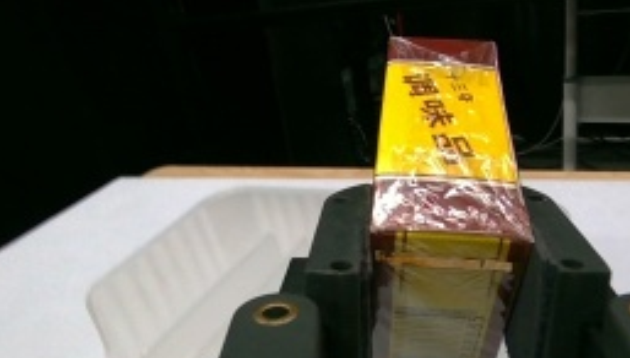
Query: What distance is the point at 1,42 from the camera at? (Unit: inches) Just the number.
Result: 48.0
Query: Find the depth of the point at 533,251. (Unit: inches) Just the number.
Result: 3.1
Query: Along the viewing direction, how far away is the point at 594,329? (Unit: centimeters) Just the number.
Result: 6.9
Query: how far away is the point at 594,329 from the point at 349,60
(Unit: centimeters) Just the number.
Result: 191.5
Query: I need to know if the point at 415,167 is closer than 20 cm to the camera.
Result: yep
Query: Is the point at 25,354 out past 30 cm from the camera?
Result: yep
